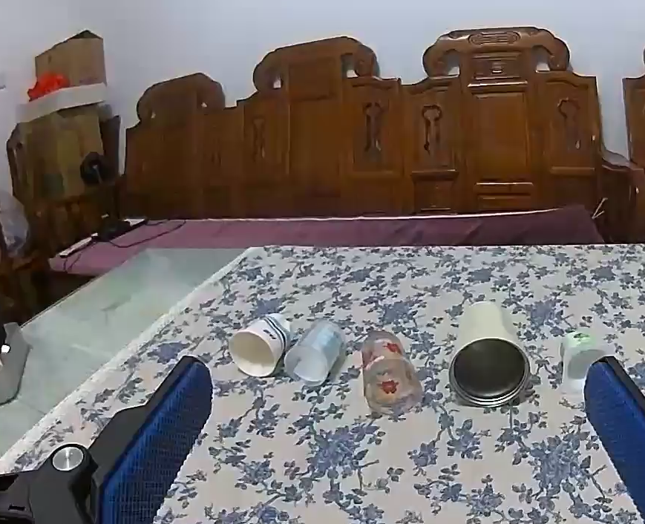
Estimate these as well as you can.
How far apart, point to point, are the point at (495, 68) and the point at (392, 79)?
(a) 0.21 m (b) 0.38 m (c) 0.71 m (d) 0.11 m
(b)
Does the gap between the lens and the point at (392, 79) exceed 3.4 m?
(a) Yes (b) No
(b)
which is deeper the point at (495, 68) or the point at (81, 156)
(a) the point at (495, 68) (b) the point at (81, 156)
(b)
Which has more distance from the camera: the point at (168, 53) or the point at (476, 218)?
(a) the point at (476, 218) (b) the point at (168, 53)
(b)
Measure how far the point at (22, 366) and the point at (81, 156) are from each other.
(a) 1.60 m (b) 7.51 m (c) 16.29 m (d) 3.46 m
(a)
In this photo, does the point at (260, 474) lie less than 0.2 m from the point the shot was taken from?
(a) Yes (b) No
(b)
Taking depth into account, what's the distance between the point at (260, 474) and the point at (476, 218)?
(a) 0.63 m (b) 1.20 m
(b)
